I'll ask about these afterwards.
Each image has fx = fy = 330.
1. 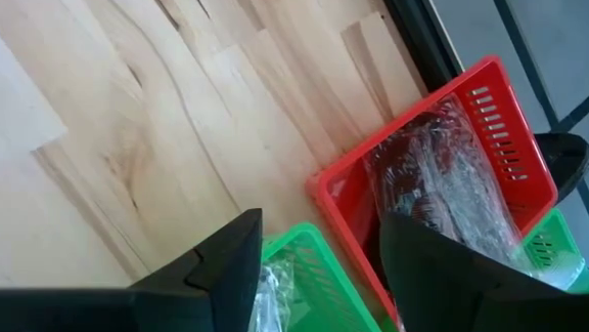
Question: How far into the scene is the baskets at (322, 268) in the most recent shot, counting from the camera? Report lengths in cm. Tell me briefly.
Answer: 17.6cm from the camera.

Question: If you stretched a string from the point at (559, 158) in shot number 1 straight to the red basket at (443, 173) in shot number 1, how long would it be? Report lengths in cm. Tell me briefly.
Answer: About 13.3cm apart.

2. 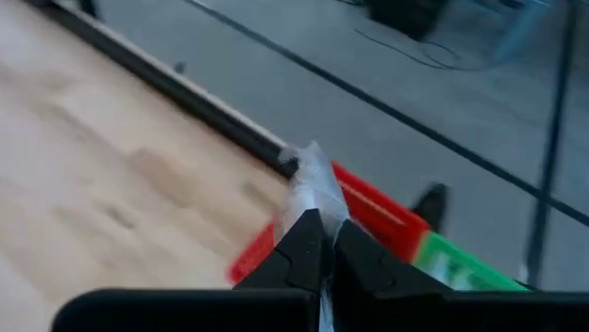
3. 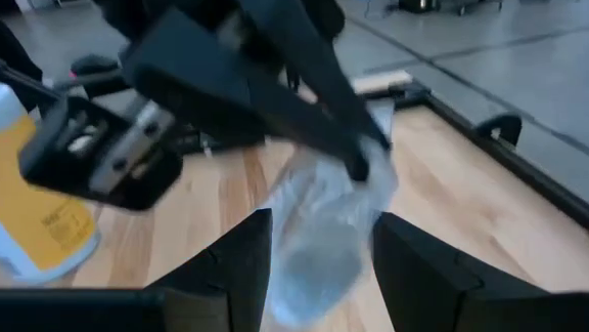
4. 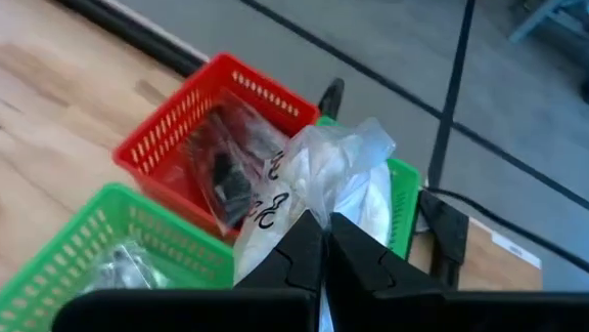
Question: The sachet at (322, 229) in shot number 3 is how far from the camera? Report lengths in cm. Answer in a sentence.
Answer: Its depth is about 10.8cm.

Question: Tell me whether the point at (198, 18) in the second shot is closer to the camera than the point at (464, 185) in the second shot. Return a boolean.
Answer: False

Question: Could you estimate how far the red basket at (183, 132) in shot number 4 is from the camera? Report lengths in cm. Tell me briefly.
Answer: Estimated at 31.0cm.

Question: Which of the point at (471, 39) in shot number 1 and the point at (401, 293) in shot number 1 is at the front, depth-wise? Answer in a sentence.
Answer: The point at (401, 293) in shot number 1 is closest.

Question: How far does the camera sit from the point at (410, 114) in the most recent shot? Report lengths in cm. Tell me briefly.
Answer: 182.5cm.

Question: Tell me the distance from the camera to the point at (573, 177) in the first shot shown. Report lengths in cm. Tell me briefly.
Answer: 25.4cm from the camera.

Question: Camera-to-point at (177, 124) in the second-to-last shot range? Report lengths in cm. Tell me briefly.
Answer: Maybe 13.8cm.

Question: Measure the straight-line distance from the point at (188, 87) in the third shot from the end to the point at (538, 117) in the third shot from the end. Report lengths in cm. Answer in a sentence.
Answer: I get 247.2cm.

